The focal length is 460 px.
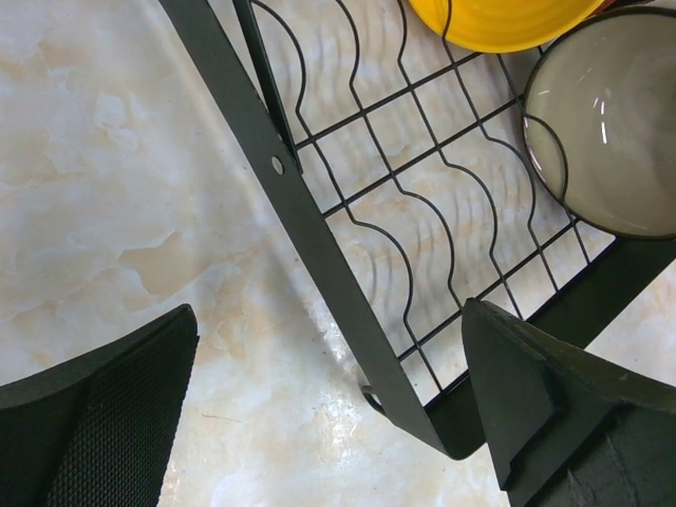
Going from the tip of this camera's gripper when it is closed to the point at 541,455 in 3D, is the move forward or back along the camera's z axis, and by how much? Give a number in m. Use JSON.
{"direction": "back", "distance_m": 0.054}

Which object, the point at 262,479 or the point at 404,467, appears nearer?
the point at 262,479

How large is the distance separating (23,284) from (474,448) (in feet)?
0.714

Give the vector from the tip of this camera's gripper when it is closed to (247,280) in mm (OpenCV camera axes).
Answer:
(-47, -5, 94)

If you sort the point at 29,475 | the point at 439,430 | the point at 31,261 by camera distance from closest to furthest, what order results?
the point at 29,475 → the point at 31,261 → the point at 439,430

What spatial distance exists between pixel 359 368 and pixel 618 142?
213 mm

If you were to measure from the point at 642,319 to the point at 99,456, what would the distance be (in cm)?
40.7

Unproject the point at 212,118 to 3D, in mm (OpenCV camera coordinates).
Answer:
(-66, -71, 239)

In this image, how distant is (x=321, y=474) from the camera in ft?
0.843

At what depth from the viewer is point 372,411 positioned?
270 millimetres

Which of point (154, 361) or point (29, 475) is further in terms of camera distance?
point (154, 361)

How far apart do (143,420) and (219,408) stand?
14.0 centimetres

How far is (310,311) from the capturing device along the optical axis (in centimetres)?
25.6

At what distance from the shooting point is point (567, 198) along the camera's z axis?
30.9cm

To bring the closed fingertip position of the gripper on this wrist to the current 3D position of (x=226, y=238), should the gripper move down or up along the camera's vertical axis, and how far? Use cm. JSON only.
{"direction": "up", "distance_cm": 2.7}

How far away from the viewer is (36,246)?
206mm

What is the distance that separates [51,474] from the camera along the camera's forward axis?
70mm

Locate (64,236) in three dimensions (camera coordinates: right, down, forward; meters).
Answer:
(-0.128, -0.008, 0.211)

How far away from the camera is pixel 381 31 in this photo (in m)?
0.280

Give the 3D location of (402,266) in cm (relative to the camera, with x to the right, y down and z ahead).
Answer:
(4.0, 0.8, 28.1)

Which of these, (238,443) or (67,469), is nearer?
(67,469)

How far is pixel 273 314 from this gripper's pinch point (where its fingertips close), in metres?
0.106

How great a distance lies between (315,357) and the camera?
257 millimetres

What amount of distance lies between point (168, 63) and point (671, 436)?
246 millimetres

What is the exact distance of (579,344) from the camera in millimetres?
251

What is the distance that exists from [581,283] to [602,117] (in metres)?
0.107

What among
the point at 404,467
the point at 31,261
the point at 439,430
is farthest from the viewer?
the point at 404,467
